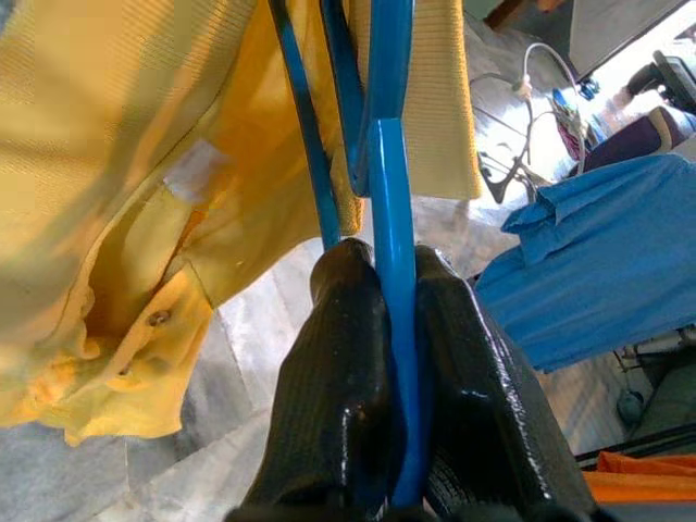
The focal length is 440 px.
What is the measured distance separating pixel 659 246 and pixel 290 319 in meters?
0.700

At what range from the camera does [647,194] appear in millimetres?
575

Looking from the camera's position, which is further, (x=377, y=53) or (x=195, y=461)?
(x=195, y=461)

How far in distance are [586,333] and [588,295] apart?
0.111 meters

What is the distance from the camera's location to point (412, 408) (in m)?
0.067

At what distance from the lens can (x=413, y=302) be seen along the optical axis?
0.074 meters

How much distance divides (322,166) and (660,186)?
59.4cm

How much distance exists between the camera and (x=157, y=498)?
28.62 inches

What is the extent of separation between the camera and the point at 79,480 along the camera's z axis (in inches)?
26.97

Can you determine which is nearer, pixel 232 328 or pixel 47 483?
pixel 47 483

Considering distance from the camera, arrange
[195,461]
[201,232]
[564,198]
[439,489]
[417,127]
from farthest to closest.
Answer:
[195,461] > [564,198] > [201,232] > [417,127] > [439,489]

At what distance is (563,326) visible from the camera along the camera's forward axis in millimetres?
801

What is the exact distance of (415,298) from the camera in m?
0.074

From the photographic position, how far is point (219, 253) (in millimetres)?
212

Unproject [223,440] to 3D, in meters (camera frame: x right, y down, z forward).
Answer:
(-0.233, 0.347, 0.821)

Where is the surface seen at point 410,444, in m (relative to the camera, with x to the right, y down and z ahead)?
(0.010, 0.029, 0.067)

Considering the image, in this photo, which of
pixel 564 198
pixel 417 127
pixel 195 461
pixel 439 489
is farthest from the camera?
pixel 195 461

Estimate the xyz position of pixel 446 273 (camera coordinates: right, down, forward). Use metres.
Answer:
(0.018, 0.003, 0.079)

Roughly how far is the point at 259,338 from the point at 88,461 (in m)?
0.360

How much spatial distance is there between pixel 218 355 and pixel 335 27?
0.851 m

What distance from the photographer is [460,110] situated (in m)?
0.102
